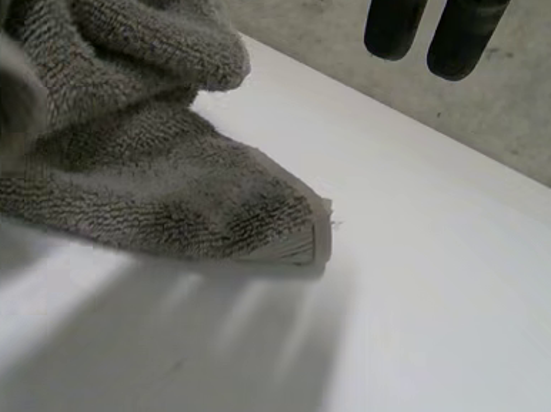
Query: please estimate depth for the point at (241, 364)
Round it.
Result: 20 cm
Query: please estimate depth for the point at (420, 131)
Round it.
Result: 65 cm
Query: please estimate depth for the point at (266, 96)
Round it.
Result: 52 cm
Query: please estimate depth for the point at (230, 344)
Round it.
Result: 21 cm
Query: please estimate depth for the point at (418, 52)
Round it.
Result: 66 cm
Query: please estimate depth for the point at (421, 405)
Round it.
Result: 23 cm
